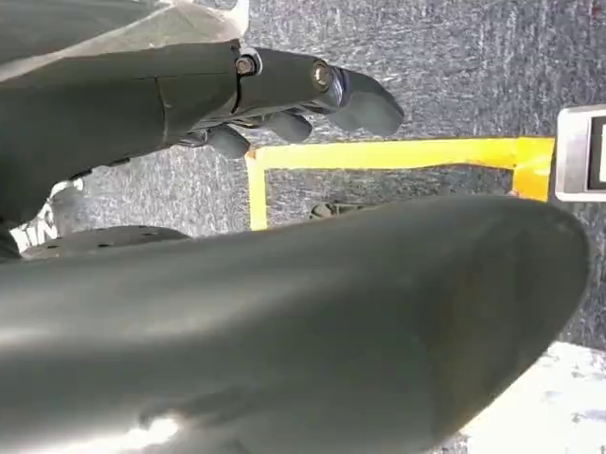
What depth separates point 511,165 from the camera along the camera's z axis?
0.579 meters

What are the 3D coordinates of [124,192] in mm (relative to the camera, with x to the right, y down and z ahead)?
(-521, -101, 1164)

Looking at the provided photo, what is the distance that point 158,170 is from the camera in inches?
41.56

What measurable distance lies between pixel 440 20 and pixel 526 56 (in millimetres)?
133

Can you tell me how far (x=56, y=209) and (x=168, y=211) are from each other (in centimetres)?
63.4

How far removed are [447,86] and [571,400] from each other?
49.4 cm

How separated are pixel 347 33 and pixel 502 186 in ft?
1.157

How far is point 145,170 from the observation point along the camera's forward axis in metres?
1.089

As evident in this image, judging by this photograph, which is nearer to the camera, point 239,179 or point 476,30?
point 476,30

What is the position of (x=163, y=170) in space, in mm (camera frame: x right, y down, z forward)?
(-365, -147, 1045)

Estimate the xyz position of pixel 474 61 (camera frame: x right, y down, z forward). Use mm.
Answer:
(243, -235, 581)

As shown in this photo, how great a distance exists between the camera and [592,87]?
0.511 metres

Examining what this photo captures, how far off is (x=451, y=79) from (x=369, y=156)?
17.3 cm

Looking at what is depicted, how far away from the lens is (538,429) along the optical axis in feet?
2.065

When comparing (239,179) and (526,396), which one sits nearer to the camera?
(526,396)

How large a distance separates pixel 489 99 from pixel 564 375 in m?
0.412

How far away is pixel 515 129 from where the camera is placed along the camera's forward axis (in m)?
0.567

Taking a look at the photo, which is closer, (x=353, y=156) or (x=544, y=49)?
(x=544, y=49)

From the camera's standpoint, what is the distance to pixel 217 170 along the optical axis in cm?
93.0

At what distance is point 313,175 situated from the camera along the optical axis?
777 mm

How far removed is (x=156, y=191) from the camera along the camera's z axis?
1.077 m
